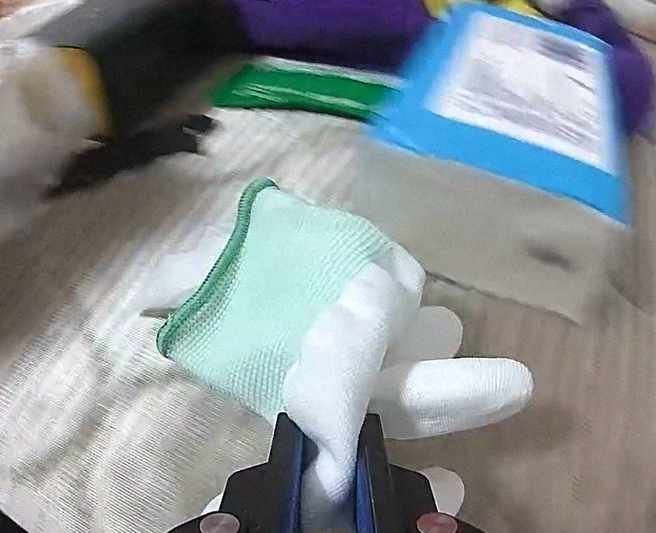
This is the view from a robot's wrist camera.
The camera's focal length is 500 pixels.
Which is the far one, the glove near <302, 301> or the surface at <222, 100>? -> The surface at <222, 100>
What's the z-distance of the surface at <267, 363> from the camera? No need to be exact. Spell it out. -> One hundred thirty-six millimetres
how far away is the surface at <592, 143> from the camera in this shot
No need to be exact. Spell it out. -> One hundred fifty-six millimetres
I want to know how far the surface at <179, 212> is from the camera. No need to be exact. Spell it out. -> Two hundred twenty-one millimetres
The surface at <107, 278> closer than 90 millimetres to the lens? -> No
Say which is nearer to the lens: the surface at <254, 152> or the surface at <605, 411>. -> The surface at <605, 411>
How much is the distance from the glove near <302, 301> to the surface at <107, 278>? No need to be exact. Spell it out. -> One hundred seven millimetres
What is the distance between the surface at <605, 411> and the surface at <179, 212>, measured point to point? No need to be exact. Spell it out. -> One hundred ninety-six millimetres
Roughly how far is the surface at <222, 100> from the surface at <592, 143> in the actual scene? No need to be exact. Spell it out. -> Two hundred four millimetres
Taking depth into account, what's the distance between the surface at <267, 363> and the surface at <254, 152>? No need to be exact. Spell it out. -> One hundred forty-one millimetres
